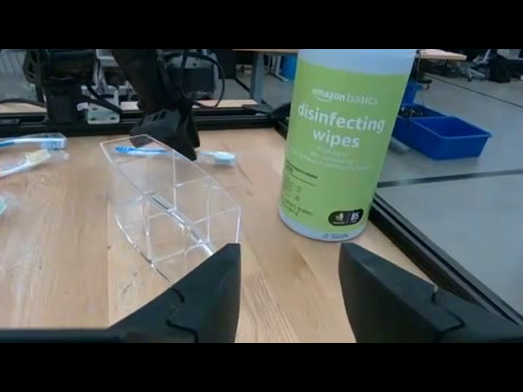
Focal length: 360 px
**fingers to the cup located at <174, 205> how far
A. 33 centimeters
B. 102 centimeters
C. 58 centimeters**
A

